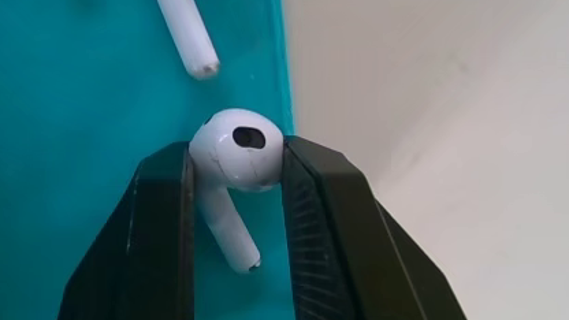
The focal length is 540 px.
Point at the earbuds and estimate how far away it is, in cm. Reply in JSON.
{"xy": [235, 152], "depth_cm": 9.7}
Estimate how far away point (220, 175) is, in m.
0.10
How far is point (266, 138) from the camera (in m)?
0.10
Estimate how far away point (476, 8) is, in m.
0.13
